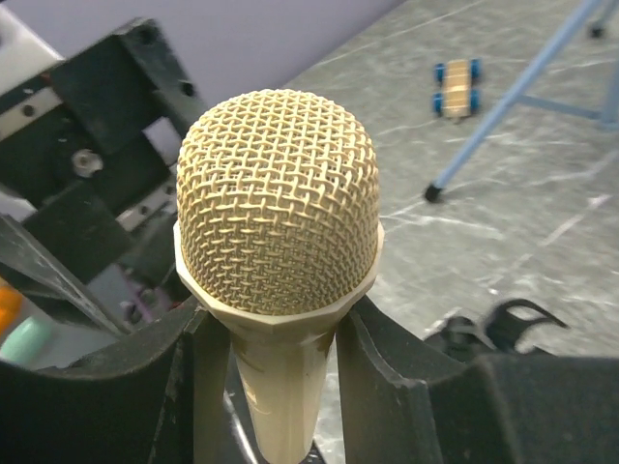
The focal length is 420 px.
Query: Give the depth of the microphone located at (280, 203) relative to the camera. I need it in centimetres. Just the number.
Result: 8
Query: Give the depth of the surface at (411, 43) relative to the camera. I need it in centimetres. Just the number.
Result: 72
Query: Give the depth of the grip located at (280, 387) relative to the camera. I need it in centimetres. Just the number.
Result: 13
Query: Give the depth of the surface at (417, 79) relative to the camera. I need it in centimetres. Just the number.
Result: 67
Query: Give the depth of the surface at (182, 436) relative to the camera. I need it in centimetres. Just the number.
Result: 8
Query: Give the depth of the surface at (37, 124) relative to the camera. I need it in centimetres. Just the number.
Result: 21
